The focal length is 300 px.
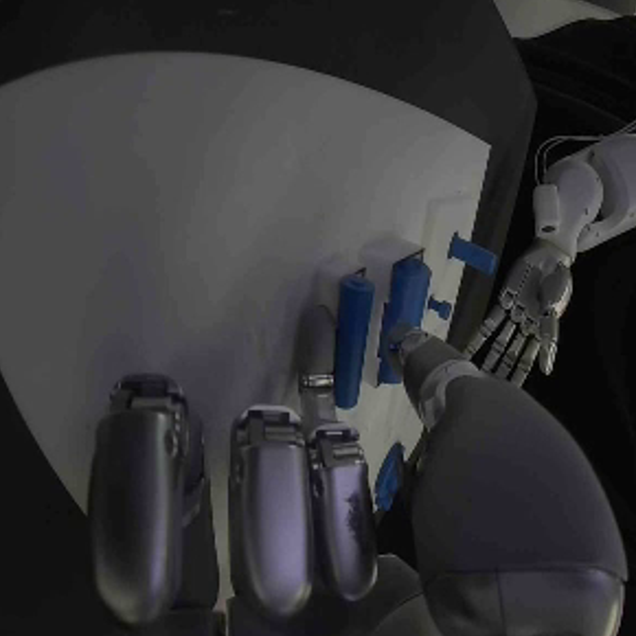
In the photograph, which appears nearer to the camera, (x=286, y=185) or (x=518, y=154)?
(x=286, y=185)

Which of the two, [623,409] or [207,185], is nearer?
[207,185]

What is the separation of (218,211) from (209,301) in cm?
2.3

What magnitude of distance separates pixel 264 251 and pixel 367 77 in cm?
7.8

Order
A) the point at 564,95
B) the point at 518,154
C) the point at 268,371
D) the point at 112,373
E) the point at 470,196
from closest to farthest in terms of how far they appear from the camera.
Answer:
the point at 112,373
the point at 268,371
the point at 470,196
the point at 518,154
the point at 564,95

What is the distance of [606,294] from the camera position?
26.05 inches

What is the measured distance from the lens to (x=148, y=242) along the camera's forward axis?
0.07 m

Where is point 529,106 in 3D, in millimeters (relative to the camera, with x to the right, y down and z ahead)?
(374, -347, 427)

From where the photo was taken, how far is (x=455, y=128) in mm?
203

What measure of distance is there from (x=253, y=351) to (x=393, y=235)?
104mm

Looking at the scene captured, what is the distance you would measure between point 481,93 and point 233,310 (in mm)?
270

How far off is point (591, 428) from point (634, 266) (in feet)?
1.73

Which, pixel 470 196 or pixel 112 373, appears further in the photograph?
pixel 470 196

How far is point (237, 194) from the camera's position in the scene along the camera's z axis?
0.09 metres

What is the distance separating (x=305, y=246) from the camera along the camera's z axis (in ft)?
0.41

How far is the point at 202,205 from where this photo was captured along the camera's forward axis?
0.277 feet

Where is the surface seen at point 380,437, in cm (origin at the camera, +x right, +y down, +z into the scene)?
(6.0, 9.4, 27.5)

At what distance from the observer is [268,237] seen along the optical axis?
0.11 m

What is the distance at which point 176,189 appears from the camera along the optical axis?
0.08 meters

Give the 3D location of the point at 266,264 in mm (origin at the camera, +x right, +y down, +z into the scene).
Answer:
(-19, -16, 110)

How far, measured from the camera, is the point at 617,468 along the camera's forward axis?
47.1 cm

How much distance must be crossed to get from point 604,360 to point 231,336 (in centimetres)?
99.3

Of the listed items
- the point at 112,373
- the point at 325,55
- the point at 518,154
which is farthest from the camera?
the point at 518,154
